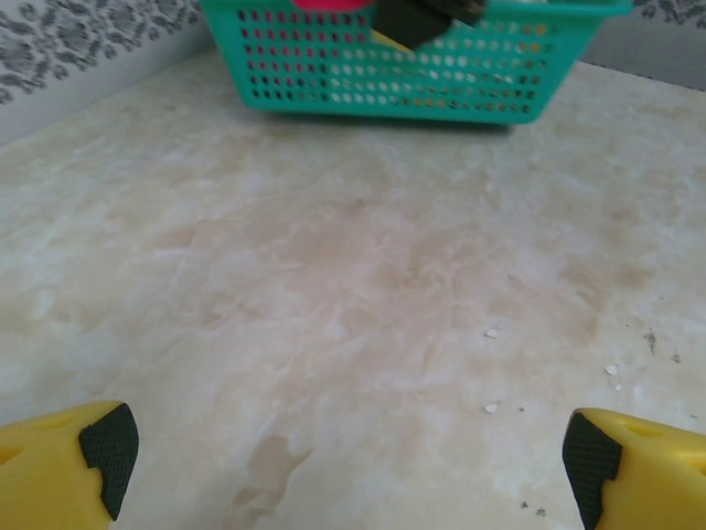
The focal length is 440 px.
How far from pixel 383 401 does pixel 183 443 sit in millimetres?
114

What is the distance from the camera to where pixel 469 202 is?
0.365 m

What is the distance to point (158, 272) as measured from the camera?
0.319 m

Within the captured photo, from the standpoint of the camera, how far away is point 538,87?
14.47 inches

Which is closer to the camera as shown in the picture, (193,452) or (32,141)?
(193,452)

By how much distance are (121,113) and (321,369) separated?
1.256 feet

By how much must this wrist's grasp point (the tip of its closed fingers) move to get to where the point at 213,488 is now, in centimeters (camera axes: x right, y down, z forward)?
(-6.9, 7.9, 12.8)

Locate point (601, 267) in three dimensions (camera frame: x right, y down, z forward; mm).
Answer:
(188, -1, 316)

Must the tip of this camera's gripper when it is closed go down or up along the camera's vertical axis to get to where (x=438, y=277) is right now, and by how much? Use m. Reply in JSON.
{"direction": "up", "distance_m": 0.028}

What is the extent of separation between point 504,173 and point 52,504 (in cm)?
39.4

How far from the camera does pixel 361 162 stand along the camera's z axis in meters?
0.404

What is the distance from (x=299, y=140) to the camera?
0.430m

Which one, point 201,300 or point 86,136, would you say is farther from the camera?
point 86,136

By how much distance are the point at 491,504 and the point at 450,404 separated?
0.177 feet

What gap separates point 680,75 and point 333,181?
1.623 feet

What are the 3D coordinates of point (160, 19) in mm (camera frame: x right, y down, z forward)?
(-218, -293, 505)

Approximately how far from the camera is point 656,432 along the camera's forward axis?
79 mm

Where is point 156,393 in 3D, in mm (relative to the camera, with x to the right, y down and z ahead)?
(-113, 74, 256)

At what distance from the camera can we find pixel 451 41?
0.346 metres

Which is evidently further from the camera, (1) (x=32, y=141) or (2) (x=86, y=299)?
(1) (x=32, y=141)

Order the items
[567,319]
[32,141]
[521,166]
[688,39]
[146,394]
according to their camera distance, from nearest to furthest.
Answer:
[146,394] < [567,319] < [521,166] < [32,141] < [688,39]

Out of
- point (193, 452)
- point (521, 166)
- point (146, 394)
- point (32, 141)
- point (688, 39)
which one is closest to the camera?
point (193, 452)

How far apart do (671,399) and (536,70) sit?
0.863ft

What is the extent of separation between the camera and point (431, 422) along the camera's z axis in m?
0.243

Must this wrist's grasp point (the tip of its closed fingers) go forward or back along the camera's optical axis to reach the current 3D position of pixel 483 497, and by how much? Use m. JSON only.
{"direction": "forward", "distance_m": 0.124}

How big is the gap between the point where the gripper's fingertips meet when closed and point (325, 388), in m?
0.169

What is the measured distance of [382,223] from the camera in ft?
1.148
